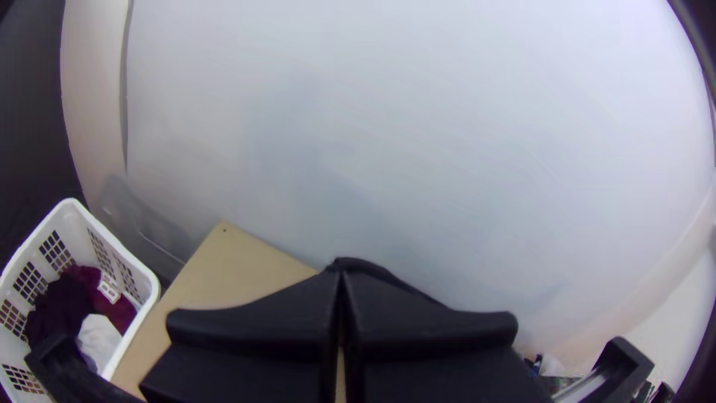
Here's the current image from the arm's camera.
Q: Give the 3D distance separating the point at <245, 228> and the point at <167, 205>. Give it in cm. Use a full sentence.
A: The vector from the point at <245, 228> to the point at <167, 205> has a length of 27.1 cm.
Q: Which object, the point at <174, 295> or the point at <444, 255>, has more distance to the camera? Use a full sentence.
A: Seen from the camera, of the point at <174, 295> and the point at <444, 255> the further one is the point at <444, 255>.
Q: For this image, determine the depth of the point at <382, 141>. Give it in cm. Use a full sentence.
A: The distance between the lens and the point at <382, 141> is 39.5 cm.
